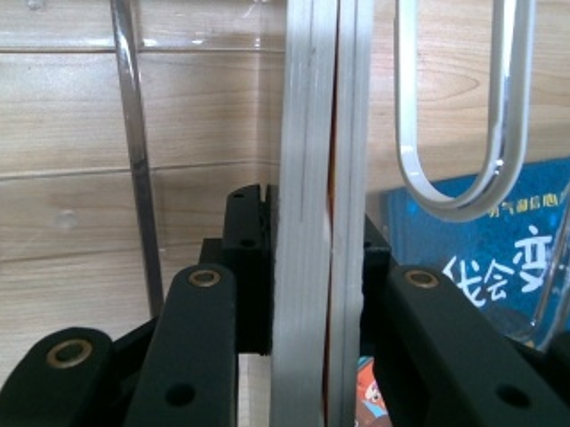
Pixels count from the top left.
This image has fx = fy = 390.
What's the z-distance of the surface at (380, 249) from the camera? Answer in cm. 8.6
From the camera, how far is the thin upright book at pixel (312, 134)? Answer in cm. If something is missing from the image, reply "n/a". 7.1
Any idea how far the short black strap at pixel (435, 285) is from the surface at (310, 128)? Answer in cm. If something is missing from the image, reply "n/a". n/a
